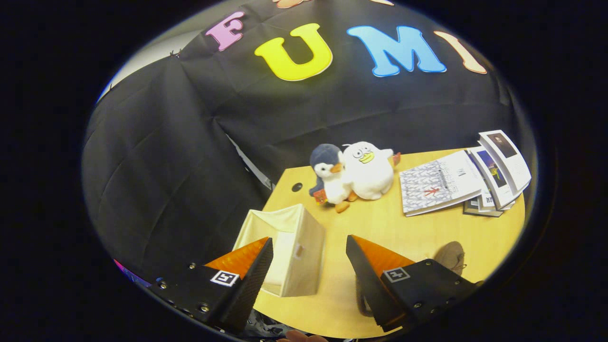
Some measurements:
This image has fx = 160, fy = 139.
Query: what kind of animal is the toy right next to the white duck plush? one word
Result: penguin
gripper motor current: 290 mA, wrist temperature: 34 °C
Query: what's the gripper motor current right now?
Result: the gripper motor current is 290 mA.
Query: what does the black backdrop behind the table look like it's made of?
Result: it looks like it's made of fabric.
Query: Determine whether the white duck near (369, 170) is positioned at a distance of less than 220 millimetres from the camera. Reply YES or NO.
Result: NO
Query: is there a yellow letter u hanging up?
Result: yes, there is
